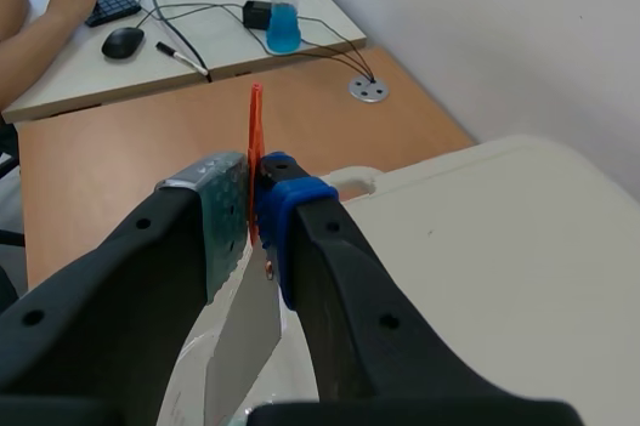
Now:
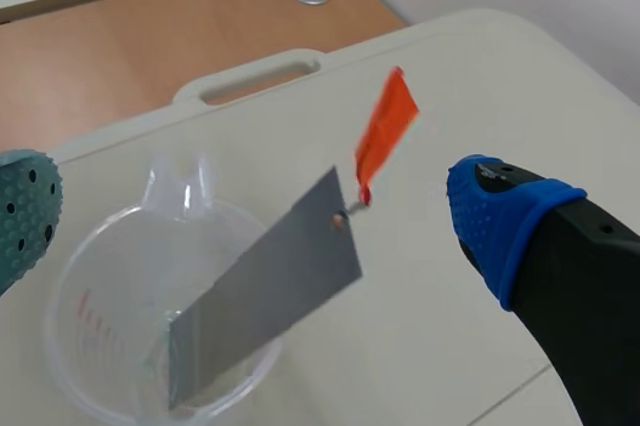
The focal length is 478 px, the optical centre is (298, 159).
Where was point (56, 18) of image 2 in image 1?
[139, 104]
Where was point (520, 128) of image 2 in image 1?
[562, 258]
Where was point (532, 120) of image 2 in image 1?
[574, 251]
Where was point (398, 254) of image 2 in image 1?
hidden
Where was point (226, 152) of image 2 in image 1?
hidden
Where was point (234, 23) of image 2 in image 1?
[296, 117]
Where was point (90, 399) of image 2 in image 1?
out of view
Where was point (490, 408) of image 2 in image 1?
out of view
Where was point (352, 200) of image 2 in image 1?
hidden
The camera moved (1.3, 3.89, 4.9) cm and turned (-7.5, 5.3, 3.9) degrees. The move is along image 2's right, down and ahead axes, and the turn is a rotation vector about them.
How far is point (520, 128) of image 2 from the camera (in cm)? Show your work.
Match in image 1: (562, 258)
Lens distortion: small
Corrected for the turn = (562, 258) rotated by (7.5, -5.3, -3.9) degrees = (507, 176)
Disparity in y = 176 - 128 = 48 px
Pixels from centre = 176 - 159 = 17 px
Depth = (focal length · move down - pixels from centre · move ahead) / disparity = (478 · 3.89 - 17 · 4.9) / 48 = (1859.42 - 83.3) / 48 = 1776.12 / 48 = 37.0 cm
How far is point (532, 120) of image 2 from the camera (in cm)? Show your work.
Match in image 1: (574, 251)
Lens distortion: small
Corrected for the turn = (574, 251) rotated by (7.5, -5.3, -3.9) degrees = (518, 168)
Disparity in y = 168 - 120 = 48 px
Pixels from centre = 168 - 159 = 9 px
Depth = (focal length · move down - pixels from centre · move ahead) / disparity = (478 · 3.89 - 9 · 4.9) / 48 = (1859.42 - 44.1) / 48 = 1815.32 / 48 = 37.8 cm
